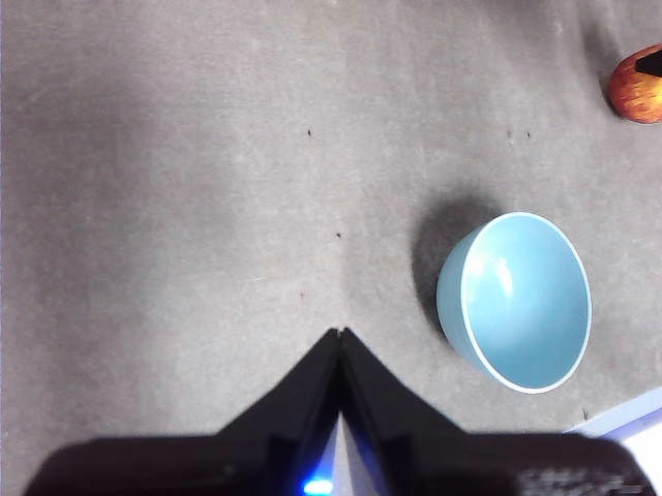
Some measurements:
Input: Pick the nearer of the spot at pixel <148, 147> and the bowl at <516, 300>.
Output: spot at pixel <148, 147>
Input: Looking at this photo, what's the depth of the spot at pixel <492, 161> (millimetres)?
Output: 400
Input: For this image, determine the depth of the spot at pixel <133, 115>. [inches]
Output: 11
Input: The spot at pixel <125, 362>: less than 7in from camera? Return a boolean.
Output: False
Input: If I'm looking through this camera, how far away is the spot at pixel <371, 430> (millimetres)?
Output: 80
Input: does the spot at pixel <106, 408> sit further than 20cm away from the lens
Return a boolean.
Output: True
